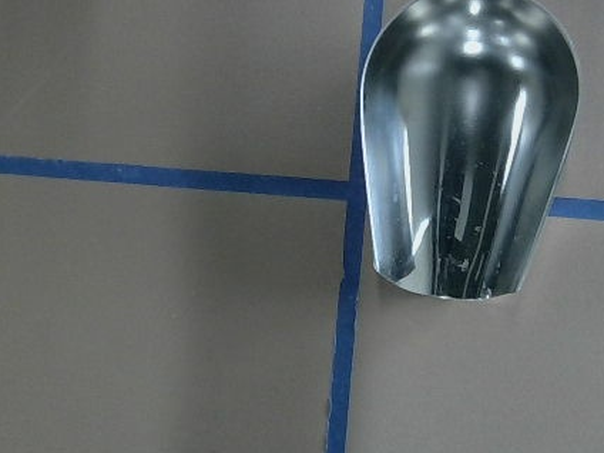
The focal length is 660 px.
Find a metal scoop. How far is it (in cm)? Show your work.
Pixel: (469, 89)
Endpoints: (365, 69), (576, 69)
Size in pixels = 576 − 365 = 211 px
True size ≈ 9.2 cm
Depth = focal length × true size / size in pixels = 660 × 9.2 / 211 = 28.8 cm
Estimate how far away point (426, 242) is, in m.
0.31
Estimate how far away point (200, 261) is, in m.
0.34
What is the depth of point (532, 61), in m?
0.29
